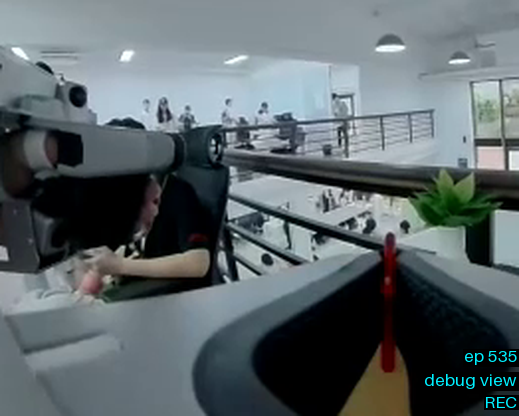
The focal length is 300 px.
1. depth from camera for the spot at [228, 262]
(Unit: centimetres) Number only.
268
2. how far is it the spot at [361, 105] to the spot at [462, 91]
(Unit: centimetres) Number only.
264
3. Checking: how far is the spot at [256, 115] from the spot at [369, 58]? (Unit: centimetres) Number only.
302
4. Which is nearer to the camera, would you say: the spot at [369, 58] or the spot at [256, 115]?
spot at [369, 58]
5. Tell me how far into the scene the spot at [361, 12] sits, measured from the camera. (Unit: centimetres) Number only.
558
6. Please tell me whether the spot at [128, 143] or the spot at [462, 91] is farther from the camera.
spot at [462, 91]
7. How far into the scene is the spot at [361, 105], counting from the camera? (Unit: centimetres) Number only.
642
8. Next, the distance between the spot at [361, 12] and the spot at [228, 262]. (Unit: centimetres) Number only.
607
